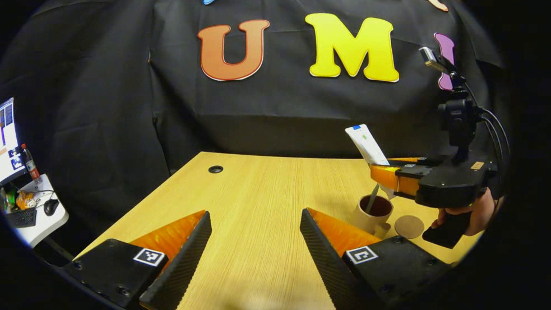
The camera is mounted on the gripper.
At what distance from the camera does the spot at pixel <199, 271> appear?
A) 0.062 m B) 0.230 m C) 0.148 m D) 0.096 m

B

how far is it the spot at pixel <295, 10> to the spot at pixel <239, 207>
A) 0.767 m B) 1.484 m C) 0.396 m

A

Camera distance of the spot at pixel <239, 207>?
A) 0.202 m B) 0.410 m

B

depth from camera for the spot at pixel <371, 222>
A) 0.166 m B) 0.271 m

B

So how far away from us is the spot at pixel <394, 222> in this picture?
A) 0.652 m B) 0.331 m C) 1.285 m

B

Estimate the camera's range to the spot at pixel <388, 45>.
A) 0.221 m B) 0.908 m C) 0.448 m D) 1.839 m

C

